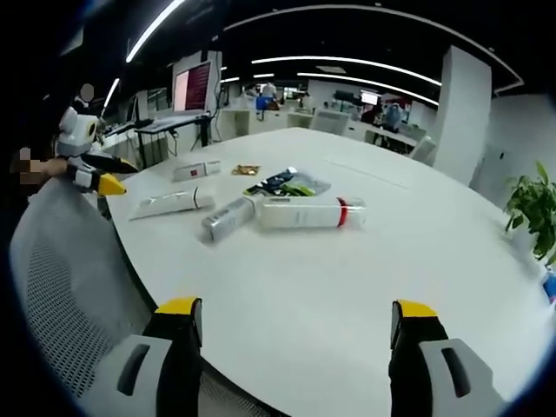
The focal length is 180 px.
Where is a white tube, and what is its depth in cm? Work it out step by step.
Position in the image: (281, 212)
Endpoints: (312, 197), (312, 227)
Span in pixels = 227 - 197 = 30 px
Actual span ≈ 4.4 cm
Distance = focal length * actual span / span in pixels = 180 * 4.4 / 30 = 26.4 cm
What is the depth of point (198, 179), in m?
0.404
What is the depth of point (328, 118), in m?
1.706
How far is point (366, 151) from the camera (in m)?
0.786
